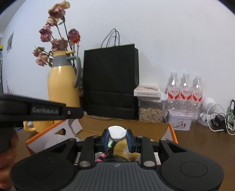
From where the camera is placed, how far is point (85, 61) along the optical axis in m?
0.475

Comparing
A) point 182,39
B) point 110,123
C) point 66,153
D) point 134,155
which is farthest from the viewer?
point 182,39

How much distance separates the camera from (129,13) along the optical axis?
1.380 feet

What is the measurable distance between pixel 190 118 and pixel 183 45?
344 mm

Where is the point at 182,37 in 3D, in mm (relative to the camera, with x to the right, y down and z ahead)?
(313, -332, 383)

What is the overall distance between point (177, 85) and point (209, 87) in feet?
0.651

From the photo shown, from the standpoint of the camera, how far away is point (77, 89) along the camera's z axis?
16.78 inches

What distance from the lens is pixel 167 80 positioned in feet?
1.564

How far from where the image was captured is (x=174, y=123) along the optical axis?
38.3 centimetres

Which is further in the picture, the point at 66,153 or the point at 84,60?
the point at 84,60

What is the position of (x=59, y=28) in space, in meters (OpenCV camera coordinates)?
(-0.421, -0.559, 0.564)

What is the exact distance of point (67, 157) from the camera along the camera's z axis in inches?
2.41

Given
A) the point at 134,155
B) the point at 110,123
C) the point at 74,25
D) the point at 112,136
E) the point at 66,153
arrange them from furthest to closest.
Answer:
the point at 74,25, the point at 110,123, the point at 134,155, the point at 112,136, the point at 66,153

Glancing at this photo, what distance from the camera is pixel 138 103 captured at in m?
0.425

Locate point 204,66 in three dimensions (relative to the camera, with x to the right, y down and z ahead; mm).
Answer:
(429, -193, 385)

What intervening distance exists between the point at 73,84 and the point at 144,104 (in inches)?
11.28

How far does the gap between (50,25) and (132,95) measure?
1.698 ft

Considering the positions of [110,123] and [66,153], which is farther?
[110,123]

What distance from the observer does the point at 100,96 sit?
0.488m

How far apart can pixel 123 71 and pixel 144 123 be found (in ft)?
0.737

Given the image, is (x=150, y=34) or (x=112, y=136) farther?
(x=150, y=34)

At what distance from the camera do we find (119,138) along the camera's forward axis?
0.137 meters

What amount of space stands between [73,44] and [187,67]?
0.509m
